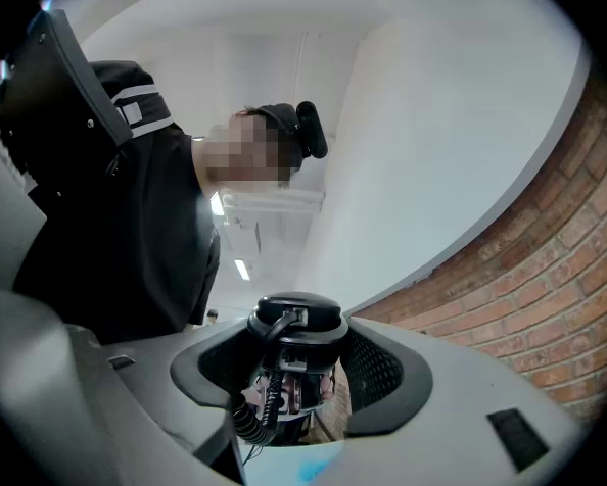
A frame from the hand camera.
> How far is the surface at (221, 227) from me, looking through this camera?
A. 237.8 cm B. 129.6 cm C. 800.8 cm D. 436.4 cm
A
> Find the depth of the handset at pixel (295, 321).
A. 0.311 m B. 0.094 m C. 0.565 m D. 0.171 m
B
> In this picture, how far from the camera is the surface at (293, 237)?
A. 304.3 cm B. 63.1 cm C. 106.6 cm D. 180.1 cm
A
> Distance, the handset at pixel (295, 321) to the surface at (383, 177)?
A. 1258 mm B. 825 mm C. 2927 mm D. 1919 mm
B
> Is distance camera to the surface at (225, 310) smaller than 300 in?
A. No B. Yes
B
